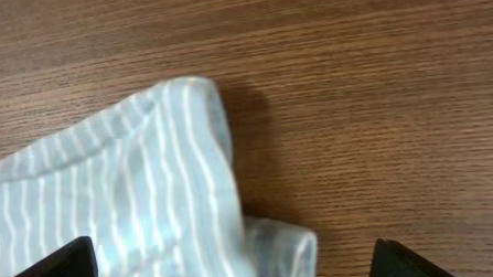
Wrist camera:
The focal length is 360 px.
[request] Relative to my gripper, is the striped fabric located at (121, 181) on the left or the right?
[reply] left
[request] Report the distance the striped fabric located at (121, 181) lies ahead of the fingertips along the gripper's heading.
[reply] ~79 mm
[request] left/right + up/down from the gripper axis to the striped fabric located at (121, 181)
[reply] left: 61 mm, then down: 29 mm
